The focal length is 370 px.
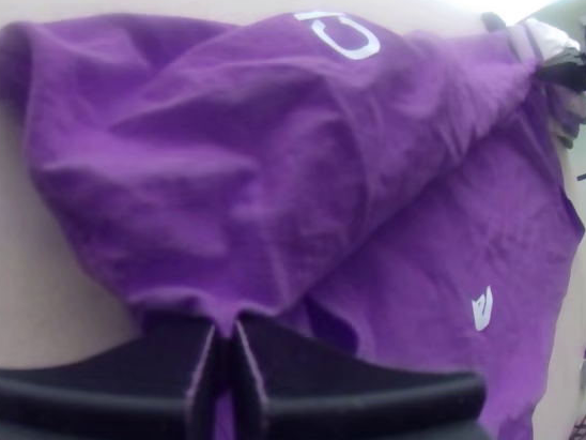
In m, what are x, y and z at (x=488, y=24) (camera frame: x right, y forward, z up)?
(0.344, 0.493, 0.318)

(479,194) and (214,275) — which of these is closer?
(214,275)

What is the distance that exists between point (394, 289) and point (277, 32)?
5.35 inches

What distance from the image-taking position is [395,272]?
0.187 metres

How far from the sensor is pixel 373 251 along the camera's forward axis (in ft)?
0.594

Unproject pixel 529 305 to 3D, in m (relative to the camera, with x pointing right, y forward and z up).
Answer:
(0.243, 0.309, -0.082)

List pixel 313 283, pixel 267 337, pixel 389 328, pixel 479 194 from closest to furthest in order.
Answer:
pixel 267 337 → pixel 313 283 → pixel 389 328 → pixel 479 194

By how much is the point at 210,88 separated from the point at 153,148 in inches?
1.21

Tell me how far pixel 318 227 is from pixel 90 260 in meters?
0.077

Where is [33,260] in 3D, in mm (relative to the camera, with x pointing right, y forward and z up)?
(-84, 99, -14)

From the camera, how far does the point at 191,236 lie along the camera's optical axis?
0.344 feet

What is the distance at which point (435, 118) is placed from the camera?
7.14 inches

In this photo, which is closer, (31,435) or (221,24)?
(31,435)

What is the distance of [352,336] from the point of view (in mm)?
155

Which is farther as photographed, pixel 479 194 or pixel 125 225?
pixel 479 194

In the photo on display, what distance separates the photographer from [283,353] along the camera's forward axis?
0.066 m

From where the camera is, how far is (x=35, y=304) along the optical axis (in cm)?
9.6

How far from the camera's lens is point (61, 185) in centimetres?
9.0

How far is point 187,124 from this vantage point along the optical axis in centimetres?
11.8

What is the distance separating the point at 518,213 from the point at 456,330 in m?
0.182

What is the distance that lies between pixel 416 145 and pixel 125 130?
5.12 inches

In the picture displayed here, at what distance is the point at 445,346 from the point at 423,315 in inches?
1.34

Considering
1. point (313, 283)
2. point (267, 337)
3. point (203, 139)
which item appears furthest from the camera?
point (313, 283)
